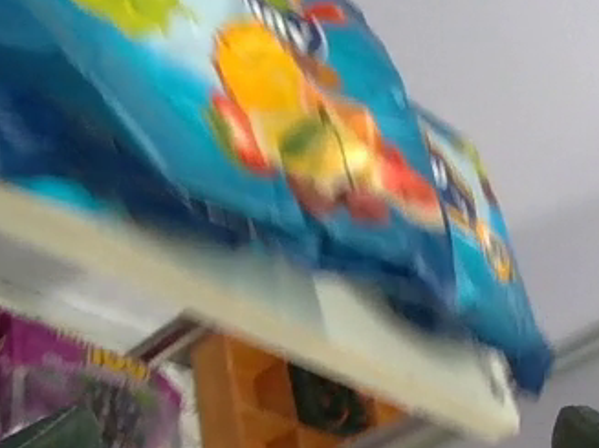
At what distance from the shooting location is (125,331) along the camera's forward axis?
29.34 inches

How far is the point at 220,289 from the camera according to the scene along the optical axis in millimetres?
256

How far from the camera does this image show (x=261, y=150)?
0.232 meters

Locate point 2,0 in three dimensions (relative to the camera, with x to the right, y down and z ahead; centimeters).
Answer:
(-6.5, -4.9, 18.3)

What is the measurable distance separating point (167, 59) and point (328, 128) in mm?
62

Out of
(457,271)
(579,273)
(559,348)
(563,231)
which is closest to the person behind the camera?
(457,271)

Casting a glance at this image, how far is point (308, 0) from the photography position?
0.328m

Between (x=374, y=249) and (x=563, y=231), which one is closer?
(x=374, y=249)

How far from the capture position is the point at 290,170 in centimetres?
23.8

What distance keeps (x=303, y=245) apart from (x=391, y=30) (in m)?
0.358

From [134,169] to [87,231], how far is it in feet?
0.089

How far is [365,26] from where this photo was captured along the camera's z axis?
35.0 centimetres

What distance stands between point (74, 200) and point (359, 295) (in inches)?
5.67

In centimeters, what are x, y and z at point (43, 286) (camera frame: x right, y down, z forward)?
(-22.0, 5.5, 68.9)

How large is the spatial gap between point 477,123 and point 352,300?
1.227 feet

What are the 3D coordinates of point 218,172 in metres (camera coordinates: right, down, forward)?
(-0.021, -0.013, 0.215)

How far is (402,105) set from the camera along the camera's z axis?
0.314 m

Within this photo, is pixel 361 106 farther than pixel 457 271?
No

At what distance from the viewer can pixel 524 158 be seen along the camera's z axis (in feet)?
2.288

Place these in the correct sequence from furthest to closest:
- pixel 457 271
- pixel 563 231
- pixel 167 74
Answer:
pixel 563 231, pixel 457 271, pixel 167 74

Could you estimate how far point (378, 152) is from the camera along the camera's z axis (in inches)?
10.84

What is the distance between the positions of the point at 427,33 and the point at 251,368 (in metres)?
0.403

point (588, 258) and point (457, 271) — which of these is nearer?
point (457, 271)
